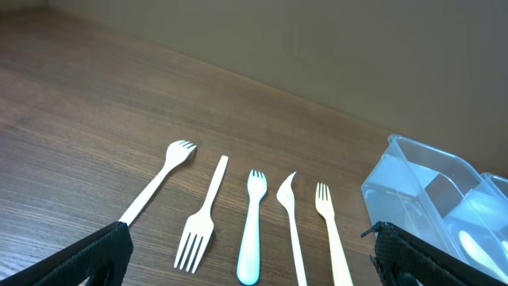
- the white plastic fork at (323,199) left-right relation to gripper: Right.
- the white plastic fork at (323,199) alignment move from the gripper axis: Right: 3.8 inches and down: 6.1 inches.
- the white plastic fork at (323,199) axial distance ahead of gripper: 8.6 inches.
